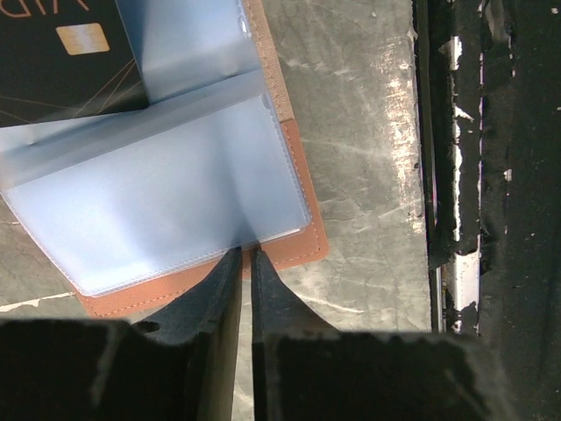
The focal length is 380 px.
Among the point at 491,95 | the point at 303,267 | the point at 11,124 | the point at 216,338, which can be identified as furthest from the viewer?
the point at 303,267

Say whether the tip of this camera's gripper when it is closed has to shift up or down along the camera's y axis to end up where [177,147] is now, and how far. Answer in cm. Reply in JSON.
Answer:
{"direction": "up", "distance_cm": 3.9}

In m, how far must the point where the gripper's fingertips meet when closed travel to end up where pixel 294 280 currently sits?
0.026

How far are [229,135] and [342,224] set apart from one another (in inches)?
2.26

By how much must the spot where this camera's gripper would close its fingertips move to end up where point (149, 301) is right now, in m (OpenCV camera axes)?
(-0.042, 0.020, 0.008)

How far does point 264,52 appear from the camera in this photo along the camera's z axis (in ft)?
0.397

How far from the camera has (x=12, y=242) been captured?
0.147 metres

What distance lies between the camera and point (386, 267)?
16.1 cm

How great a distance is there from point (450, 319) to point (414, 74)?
0.363 ft

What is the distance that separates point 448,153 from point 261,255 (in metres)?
0.077

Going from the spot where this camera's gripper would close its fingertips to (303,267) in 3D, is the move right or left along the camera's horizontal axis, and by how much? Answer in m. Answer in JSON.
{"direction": "right", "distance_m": 0.023}

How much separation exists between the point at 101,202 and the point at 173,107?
0.137 feet

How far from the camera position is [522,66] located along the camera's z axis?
12.7 centimetres

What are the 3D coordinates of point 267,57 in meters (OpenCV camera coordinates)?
(-0.004, -0.049, 0.122)

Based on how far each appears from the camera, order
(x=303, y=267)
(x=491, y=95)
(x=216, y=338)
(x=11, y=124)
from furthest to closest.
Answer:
(x=303, y=267), (x=491, y=95), (x=11, y=124), (x=216, y=338)

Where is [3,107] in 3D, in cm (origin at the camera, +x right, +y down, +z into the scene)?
(-8.0, -3.0, 10.5)

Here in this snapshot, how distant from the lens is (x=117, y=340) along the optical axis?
33 millimetres

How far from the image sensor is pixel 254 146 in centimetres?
12.7

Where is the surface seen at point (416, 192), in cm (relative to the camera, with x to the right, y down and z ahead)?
(5.2, -0.7, 14.6)

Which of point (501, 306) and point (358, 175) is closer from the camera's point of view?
point (358, 175)

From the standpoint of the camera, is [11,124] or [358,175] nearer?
[11,124]

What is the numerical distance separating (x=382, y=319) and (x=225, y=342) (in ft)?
0.333

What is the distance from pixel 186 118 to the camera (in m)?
0.120

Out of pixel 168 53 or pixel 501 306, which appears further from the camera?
pixel 501 306

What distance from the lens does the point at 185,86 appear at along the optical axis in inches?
4.77

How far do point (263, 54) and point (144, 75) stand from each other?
0.126ft

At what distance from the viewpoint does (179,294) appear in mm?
156
